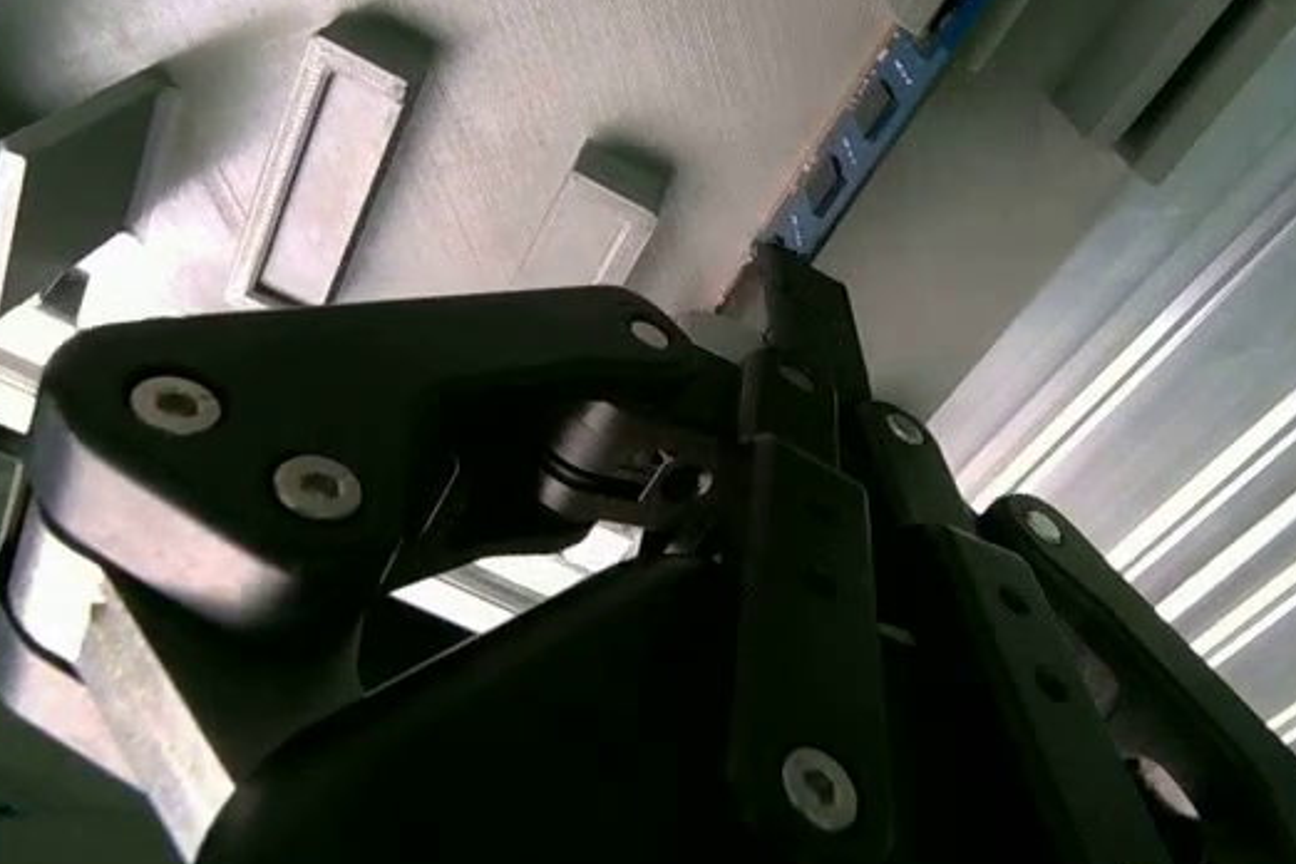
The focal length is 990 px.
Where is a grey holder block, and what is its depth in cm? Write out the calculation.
Location: (361, 73)
Endpoints: (274, 147), (378, 187)
Apparent span = sqrt((378 - 274)**2 + (187 - 147)**2) = 111 px
Real span ~ 1.8 cm
Depth = focal length * real span / apparent span = 990 * 1.8 / 111 = 16.1 cm
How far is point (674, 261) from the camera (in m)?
0.192
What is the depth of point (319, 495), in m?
0.074
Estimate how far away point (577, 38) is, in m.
0.169
